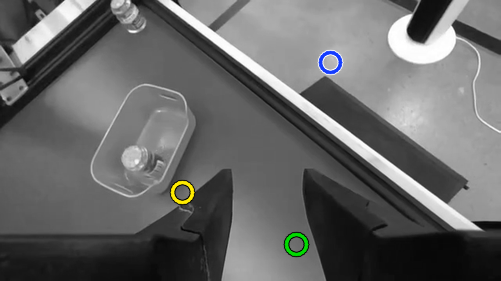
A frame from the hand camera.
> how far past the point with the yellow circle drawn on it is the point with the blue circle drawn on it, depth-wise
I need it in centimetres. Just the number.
97.1
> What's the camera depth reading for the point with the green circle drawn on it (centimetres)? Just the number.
32.0
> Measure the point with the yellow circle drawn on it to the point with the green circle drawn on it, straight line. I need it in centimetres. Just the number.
17.6
